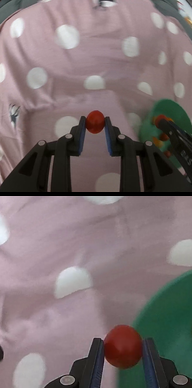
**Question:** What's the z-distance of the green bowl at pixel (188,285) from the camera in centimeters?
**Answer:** 17.1 centimeters

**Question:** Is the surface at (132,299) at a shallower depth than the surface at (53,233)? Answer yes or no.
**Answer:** yes

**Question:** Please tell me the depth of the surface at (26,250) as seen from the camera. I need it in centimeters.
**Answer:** 30.9 centimeters

